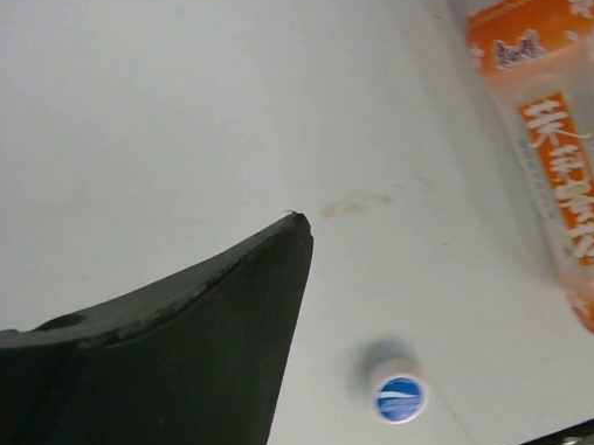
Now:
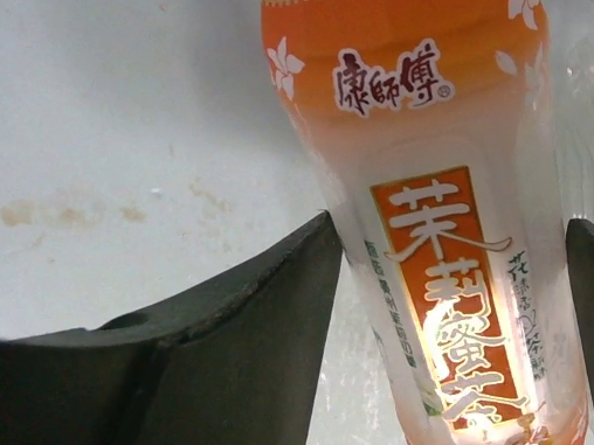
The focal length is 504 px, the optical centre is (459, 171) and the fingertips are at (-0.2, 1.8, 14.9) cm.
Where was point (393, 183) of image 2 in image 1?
[526, 103]
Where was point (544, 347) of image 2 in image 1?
out of view
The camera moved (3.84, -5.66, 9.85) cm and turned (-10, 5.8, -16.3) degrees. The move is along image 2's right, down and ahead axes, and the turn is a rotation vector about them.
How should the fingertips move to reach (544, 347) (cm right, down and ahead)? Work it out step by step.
Same point in image 1: out of view, so can't triangulate
Depth ≈ 13.5 cm
Right of the camera = (x - centre x) · depth / focal length = (544 - 459) · 13.5 / 504 = 2.3 cm
Down from the camera = (y - centre y) · depth / focal length = (347 - 171) · 13.5 / 504 = 4.7 cm
Offset = (right, down, depth) - fingertips = (2.3, 4.7, 13.5) - (-0.2, 1.8, 14.9) = (2.5, 2.9, -1.4) cm
Would closing now pinch that exact spot? maybe
